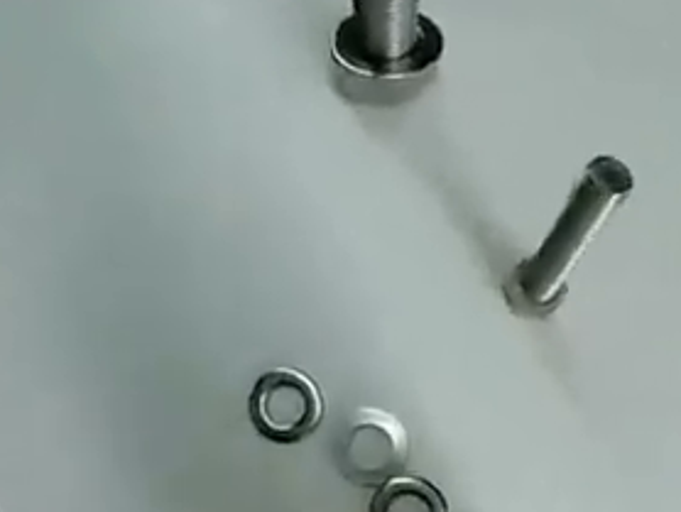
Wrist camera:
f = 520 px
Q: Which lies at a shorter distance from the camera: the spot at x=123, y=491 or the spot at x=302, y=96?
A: the spot at x=123, y=491
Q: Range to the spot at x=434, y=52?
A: ~15.9 cm
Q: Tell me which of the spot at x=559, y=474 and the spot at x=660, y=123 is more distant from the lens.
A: the spot at x=660, y=123
